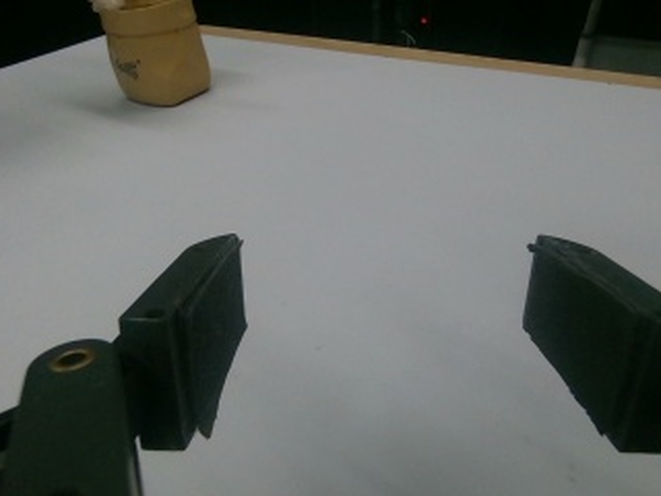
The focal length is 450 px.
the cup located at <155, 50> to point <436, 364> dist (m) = 0.331
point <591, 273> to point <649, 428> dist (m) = 0.026
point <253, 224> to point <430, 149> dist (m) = 0.127
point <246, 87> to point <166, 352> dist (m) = 0.381
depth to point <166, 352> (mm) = 68
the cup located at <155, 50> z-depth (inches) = 14.1
